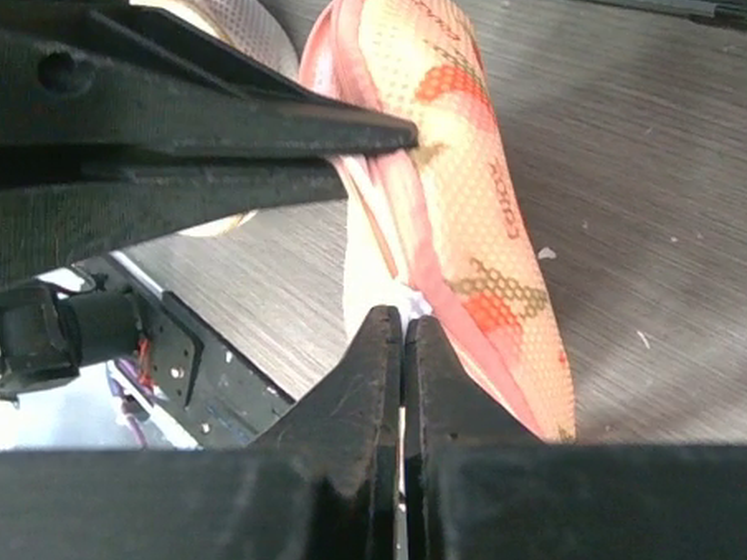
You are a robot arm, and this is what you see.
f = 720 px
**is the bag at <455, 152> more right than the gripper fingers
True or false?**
True

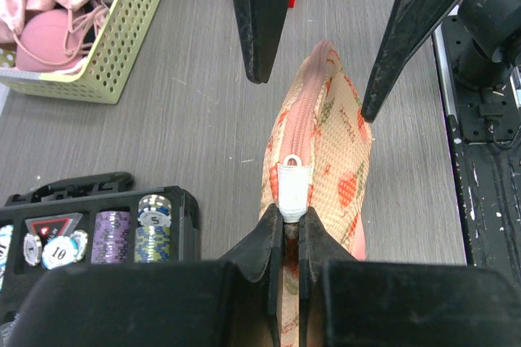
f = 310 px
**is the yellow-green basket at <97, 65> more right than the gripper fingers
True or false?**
False

